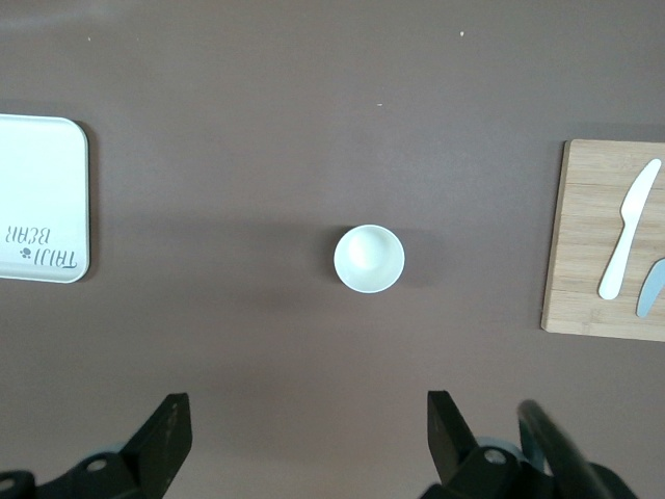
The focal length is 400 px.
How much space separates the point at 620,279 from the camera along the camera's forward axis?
48.3cm

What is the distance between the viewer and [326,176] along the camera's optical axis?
0.51 meters

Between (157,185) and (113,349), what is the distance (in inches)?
9.57

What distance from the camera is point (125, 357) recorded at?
0.57m

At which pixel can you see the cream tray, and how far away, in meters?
[42, 176], 0.537 meters

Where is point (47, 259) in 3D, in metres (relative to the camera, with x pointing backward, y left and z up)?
(-0.552, 0.399, -0.011)

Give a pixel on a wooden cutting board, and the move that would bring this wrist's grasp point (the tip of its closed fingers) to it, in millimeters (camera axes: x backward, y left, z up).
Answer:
(586, 239), offset (-318, -315, 74)

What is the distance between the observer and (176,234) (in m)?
0.54

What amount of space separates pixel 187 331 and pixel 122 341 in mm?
99

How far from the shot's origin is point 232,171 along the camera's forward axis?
1.705ft

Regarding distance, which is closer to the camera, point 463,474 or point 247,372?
point 463,474

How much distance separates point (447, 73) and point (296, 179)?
0.22 metres

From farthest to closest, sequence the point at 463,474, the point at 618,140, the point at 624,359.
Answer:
the point at 624,359 → the point at 618,140 → the point at 463,474

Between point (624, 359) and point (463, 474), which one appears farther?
point (624, 359)

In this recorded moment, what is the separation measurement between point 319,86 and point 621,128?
367 millimetres

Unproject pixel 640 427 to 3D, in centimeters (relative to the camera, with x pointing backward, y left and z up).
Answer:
(-52.0, -39.9, -23.1)

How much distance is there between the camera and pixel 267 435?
56.5 centimetres

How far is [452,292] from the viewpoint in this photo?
20.39 inches

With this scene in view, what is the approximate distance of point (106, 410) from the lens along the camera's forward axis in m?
0.58
